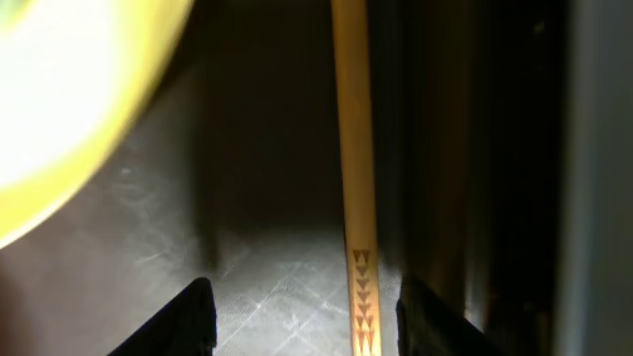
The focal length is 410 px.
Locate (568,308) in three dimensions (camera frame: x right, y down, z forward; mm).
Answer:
(67, 35, 112)

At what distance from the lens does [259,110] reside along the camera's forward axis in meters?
0.097

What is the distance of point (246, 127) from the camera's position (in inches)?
3.85

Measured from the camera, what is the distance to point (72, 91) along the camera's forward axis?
88 millimetres

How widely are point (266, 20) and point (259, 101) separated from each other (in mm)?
18

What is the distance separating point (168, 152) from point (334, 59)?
0.046m

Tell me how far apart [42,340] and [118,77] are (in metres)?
0.080

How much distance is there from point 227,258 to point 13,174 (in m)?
0.055

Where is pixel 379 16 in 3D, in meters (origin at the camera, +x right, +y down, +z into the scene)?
(0.014, -0.036, 0.092)

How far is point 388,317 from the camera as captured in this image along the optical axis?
111 mm

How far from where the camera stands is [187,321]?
74mm

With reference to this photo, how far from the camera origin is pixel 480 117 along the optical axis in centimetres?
9.8

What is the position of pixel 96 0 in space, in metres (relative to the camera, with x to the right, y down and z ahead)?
(-0.048, -0.038, 0.084)

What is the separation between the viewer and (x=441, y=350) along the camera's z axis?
0.069 m

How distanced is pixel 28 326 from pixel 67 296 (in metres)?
0.016

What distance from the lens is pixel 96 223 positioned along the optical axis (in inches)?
4.06

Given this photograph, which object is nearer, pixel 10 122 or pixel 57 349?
pixel 10 122

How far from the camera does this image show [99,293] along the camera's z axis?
10.8 cm

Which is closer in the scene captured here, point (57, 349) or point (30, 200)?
point (30, 200)

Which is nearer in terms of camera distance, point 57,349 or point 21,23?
point 21,23

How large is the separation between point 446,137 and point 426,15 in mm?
29
